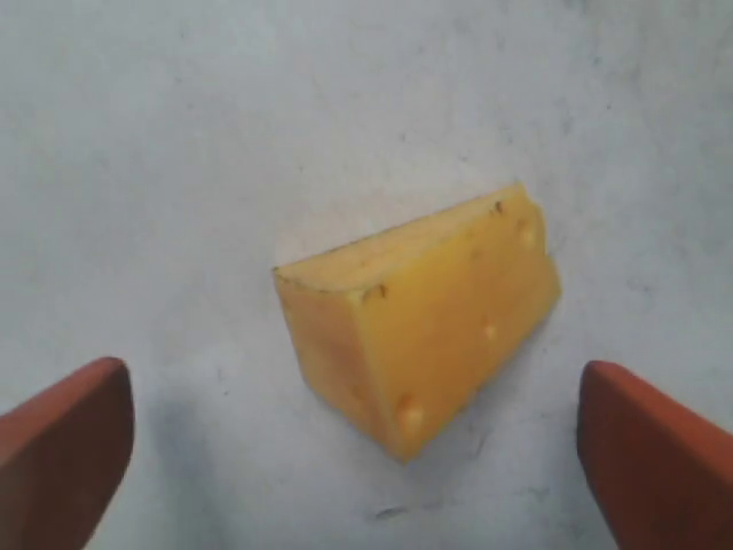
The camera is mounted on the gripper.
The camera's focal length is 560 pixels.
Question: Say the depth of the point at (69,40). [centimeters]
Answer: 13.2 centimetres

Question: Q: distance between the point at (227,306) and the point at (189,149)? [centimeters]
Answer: 4.1 centimetres

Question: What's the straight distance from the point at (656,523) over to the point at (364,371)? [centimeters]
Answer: 5.4 centimetres

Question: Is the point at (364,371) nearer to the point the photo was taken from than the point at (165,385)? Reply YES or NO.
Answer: YES

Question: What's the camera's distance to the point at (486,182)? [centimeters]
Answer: 14.8 centimetres

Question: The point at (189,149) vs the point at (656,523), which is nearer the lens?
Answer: the point at (656,523)

